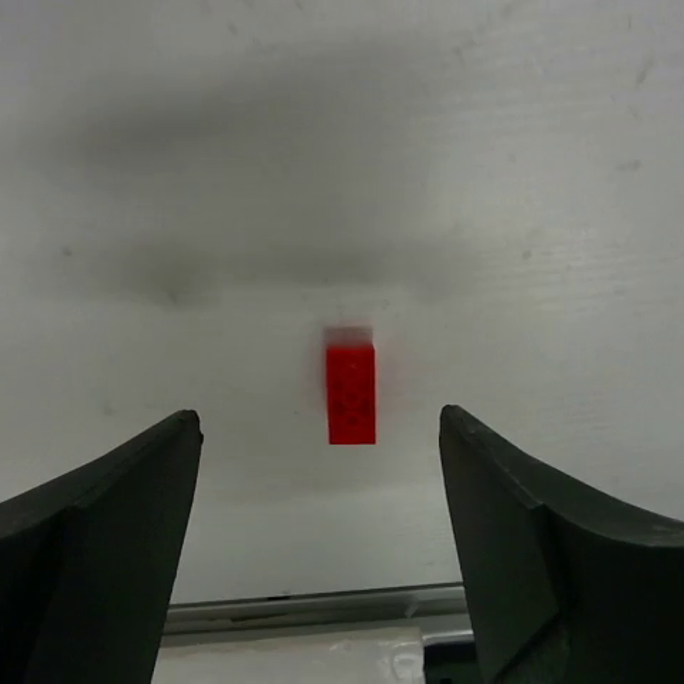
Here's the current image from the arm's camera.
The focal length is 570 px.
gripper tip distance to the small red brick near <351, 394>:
0.03 meters.
